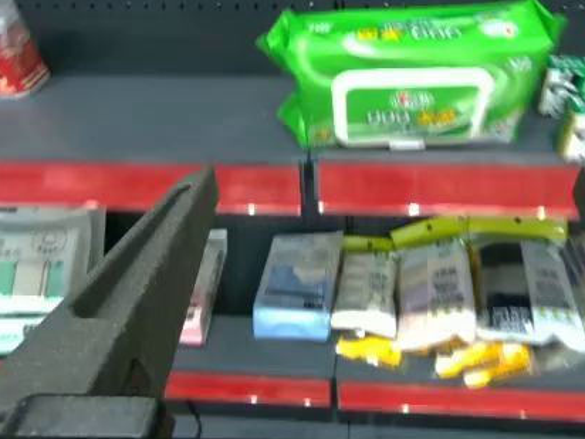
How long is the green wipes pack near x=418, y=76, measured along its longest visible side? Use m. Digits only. 0.180
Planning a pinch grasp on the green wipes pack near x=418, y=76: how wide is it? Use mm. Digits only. 106
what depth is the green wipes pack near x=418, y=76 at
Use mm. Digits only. 328
